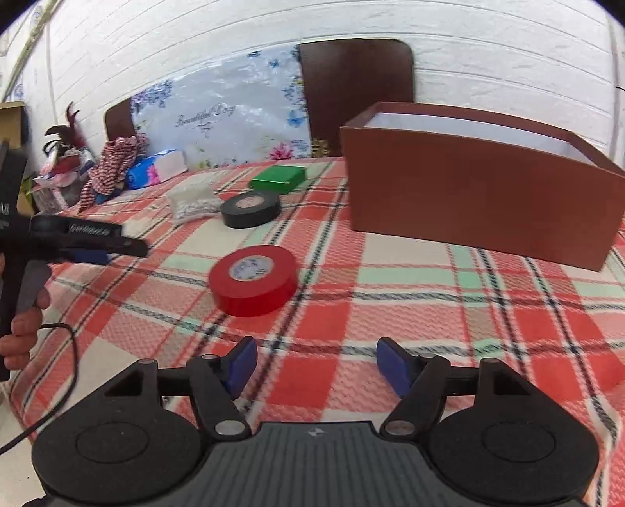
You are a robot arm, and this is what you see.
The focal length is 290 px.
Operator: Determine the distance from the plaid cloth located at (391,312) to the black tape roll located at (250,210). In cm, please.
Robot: About 20.9 cm.
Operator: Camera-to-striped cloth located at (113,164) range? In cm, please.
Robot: About 53.1 cm.
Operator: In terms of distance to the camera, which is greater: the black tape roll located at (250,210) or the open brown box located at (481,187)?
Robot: The black tape roll.
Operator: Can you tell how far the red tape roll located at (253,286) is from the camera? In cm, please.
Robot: About 20.2 cm.
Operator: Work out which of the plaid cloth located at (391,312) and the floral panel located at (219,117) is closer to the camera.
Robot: The plaid cloth.
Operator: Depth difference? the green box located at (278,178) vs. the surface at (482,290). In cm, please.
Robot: About 20.1 cm.
